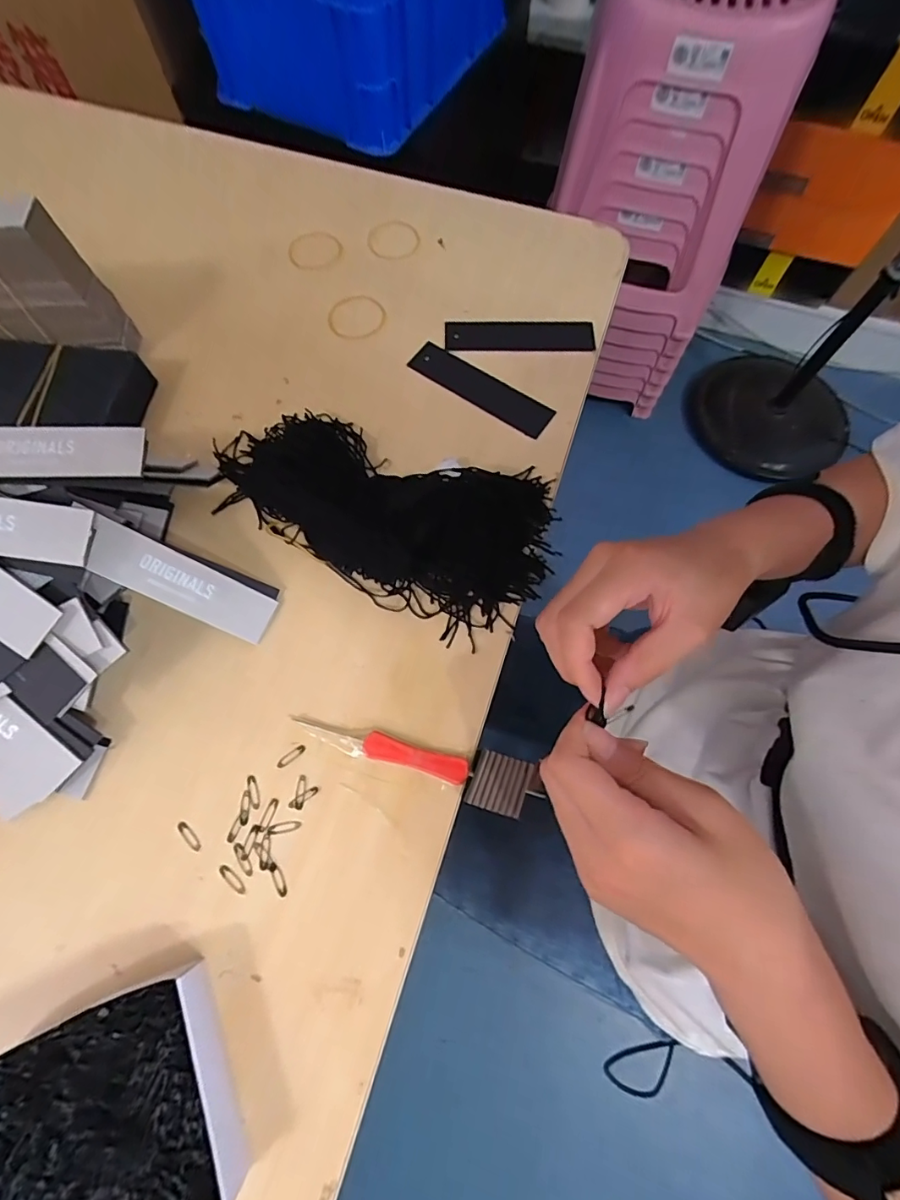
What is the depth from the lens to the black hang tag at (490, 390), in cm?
40.4
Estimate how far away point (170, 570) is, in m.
0.307
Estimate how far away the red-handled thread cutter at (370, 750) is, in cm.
30.5
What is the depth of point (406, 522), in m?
0.322
